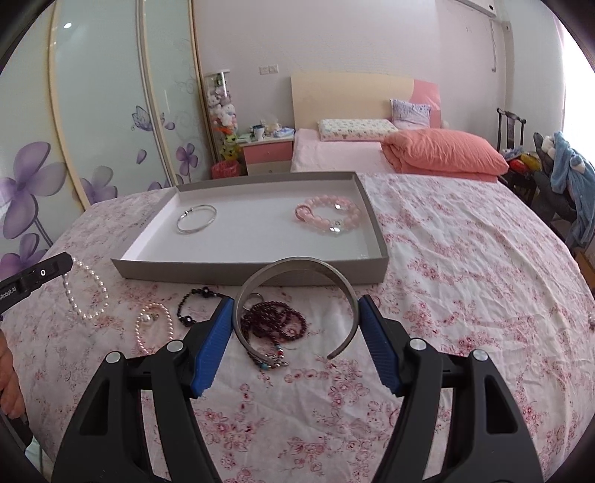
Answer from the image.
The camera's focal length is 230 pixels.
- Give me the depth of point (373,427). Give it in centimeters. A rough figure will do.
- 11cm
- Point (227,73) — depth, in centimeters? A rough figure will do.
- 164cm
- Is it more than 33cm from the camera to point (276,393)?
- no
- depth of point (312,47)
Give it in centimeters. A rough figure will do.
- 155cm
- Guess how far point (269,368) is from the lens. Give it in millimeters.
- 158mm
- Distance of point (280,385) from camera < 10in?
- yes
